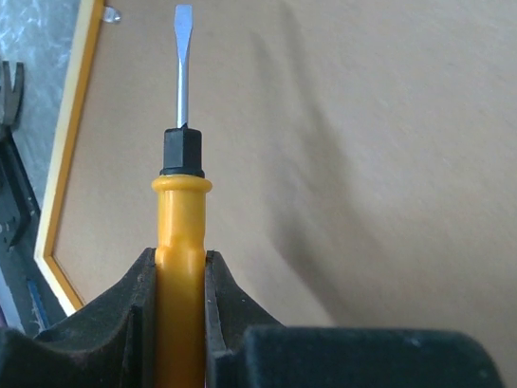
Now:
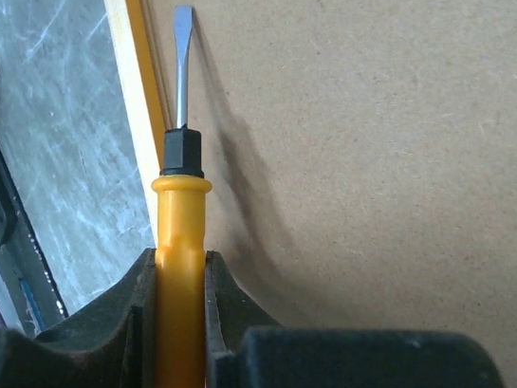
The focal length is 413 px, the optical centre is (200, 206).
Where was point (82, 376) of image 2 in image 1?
on the gripper
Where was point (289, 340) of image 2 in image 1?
on the gripper
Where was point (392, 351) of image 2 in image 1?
on the gripper
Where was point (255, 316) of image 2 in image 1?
on the gripper
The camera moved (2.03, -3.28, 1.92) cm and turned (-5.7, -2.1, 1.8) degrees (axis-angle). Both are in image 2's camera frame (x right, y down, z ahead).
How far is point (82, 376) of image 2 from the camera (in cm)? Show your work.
Same point in image 1: it moves with the camera, so can't triangulate
Depth ≈ 4.9 cm
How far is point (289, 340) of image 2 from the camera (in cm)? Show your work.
Same point in image 1: it moves with the camera, so can't triangulate
Depth ≈ 3.4 cm
